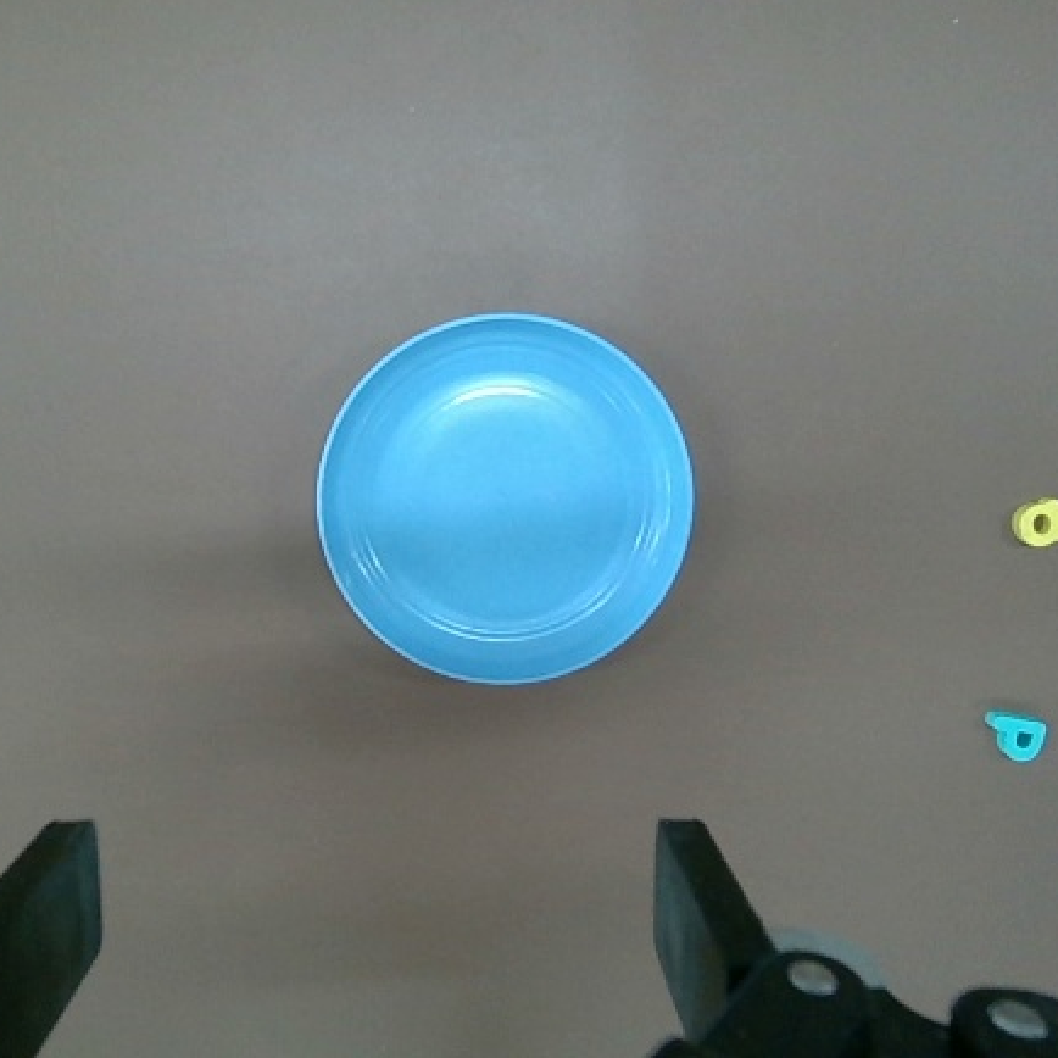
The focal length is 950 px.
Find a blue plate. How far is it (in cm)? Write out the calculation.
Pixel: (505, 474)
Opposite edges: (318, 499), (693, 499)
Size in pixels = 693 - 318 = 375 px
True size ≈ 19.7 cm
Distance = focal length * true size / size in pixels = 950 * 19.7 / 375 = 49.9 cm
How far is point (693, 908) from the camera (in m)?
0.125
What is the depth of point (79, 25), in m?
0.484
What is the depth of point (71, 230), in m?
0.498
